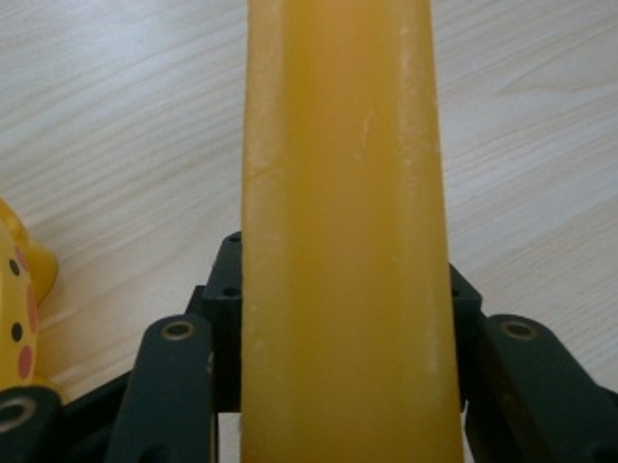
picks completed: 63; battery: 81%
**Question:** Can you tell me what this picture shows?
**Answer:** A long, waxy yellow-orange object sits upright in the view between the dark jaws of a gripper, above a pale wood-grain surface, with part of a yellow spotted toy-like thing at the left edge.

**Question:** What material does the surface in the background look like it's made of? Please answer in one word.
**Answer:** Wood.

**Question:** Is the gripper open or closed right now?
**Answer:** The gripper looks open, with its two dark arms spread to either side of the yellow object.

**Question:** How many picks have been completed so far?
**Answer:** 63 picks have been completed.

**Question:** Please tell me whether the spot at pixel (493, 328) or the spot at pixel (51, 438) is farther from the camera.
**Answer:** The spot at pixel (493, 328)

